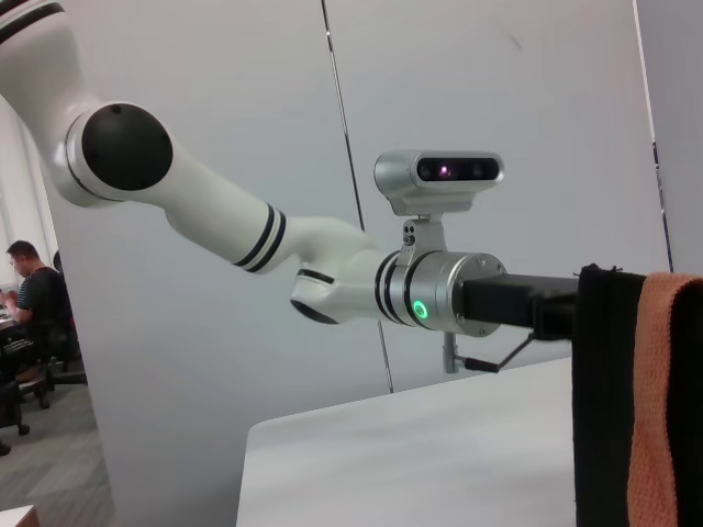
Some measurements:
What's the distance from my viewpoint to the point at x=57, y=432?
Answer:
Around 3611 millimeters.
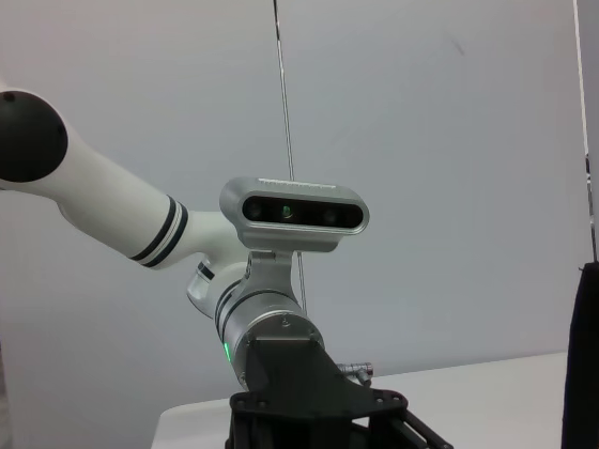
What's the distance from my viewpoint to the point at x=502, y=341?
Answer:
Around 904 millimeters.
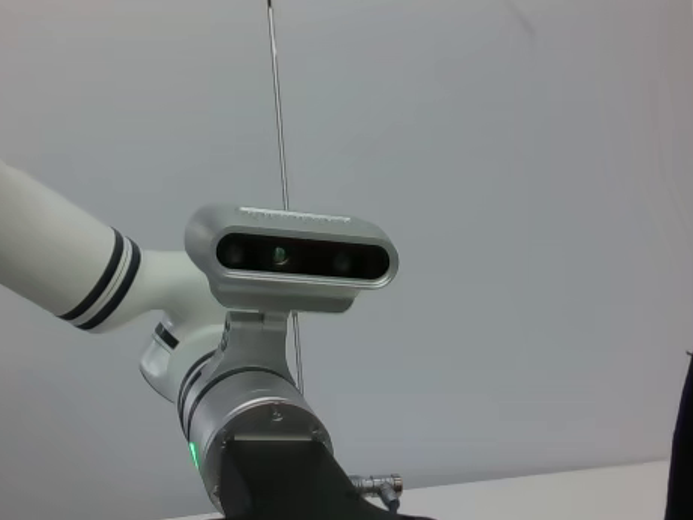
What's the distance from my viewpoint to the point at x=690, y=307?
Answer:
Around 922 millimeters.
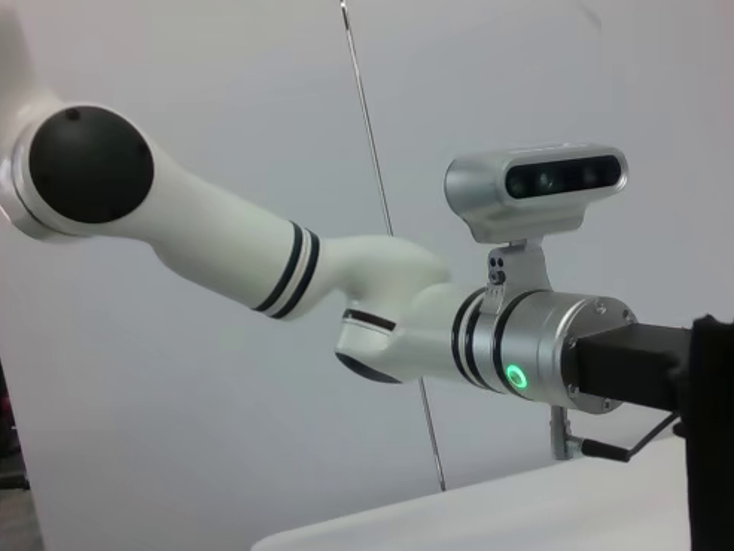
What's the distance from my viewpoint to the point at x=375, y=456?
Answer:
Around 919 millimeters.
